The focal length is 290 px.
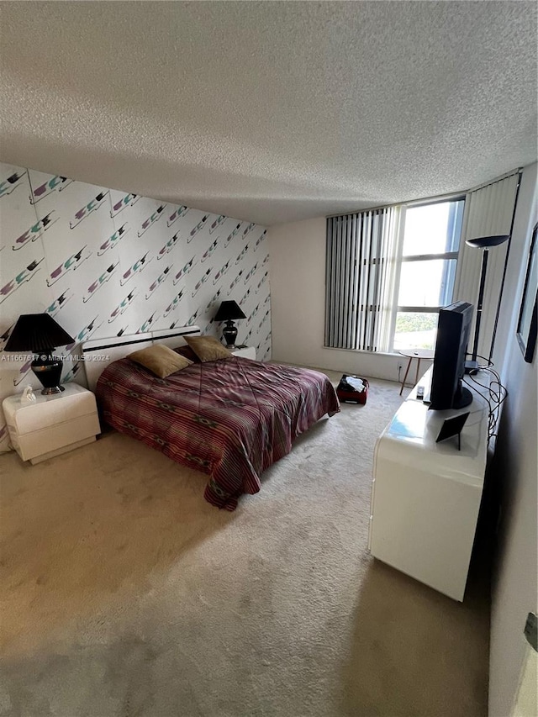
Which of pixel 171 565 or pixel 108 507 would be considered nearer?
pixel 171 565

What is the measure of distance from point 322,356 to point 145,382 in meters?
2.91

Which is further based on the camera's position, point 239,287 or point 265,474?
point 239,287

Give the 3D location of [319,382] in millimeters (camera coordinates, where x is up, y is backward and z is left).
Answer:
(-229, -2805, -495)

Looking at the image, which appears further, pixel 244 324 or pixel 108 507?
pixel 244 324

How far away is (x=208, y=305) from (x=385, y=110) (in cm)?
300

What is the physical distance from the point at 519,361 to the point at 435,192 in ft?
7.92

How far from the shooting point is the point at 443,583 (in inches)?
49.2

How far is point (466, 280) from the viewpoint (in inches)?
127

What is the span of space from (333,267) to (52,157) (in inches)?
133

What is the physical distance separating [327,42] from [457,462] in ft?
5.91

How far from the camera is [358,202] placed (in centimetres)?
361

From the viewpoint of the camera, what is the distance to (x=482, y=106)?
162 centimetres

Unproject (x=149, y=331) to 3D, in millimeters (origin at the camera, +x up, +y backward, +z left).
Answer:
(327, -3504, 1457)

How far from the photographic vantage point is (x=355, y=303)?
4.23 m

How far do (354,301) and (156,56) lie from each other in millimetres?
3484

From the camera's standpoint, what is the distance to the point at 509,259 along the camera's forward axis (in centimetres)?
268

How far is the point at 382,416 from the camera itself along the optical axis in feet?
10.00

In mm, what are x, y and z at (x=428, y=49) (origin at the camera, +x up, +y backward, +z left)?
(1318, -1228, -679)

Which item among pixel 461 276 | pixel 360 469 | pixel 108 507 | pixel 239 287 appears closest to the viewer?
pixel 108 507

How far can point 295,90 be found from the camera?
147 cm

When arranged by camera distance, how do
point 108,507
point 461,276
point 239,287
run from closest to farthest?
point 108,507 → point 461,276 → point 239,287

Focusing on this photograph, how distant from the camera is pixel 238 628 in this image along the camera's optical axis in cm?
118
